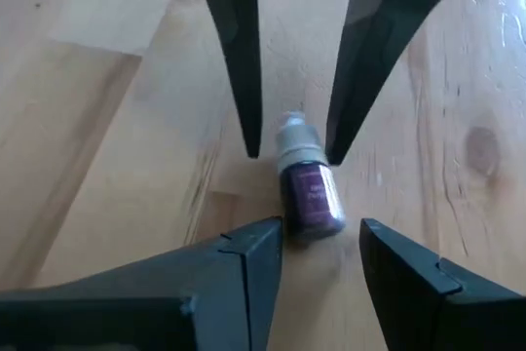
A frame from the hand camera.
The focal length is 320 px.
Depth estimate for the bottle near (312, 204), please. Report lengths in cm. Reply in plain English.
From where the picture was taken, the bottle near (312, 204) is about 10.1 cm away.

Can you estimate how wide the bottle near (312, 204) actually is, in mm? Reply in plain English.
The physical width of the bottle near (312, 204) comes out to 17 mm.

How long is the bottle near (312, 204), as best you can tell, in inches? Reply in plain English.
A ruler laid along the bottle near (312, 204) would read about 1.7 in.

